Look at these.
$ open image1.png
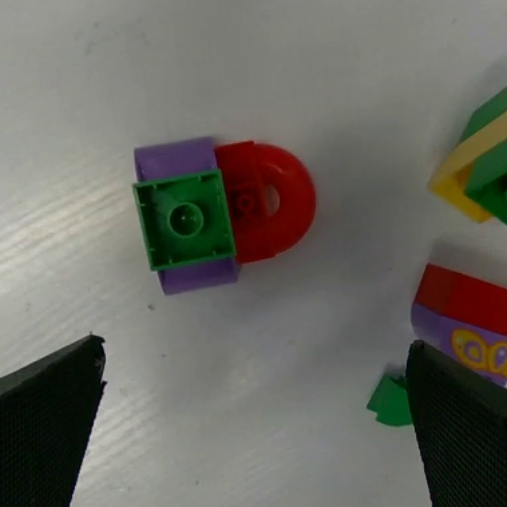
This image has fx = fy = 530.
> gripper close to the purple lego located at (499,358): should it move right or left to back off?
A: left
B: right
A: left
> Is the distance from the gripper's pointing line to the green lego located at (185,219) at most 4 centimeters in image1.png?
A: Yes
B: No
A: Yes
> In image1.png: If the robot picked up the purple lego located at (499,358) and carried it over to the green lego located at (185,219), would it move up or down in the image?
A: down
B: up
B: up
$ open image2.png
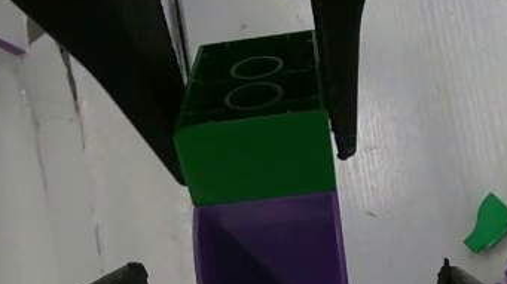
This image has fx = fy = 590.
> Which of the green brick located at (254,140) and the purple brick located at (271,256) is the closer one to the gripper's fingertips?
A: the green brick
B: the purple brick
B: the purple brick
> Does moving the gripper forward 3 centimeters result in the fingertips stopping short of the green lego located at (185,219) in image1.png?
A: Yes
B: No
A: Yes
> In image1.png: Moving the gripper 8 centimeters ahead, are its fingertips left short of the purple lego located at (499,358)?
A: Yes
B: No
B: No
